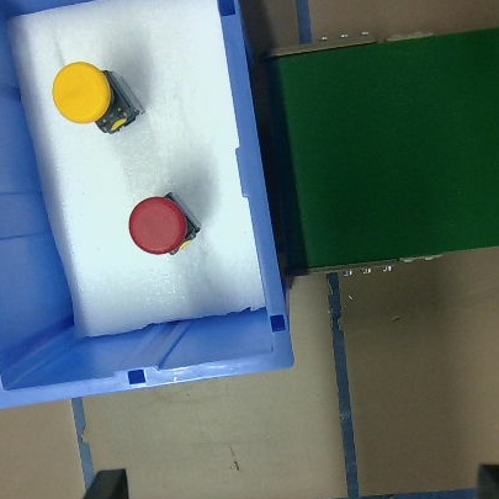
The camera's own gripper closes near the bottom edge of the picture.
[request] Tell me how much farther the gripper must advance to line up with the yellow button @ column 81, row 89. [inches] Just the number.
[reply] 8.9
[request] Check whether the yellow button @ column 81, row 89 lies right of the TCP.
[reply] No.
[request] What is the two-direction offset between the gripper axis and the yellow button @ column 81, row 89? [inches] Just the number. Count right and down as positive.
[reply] -4.9, -6.1
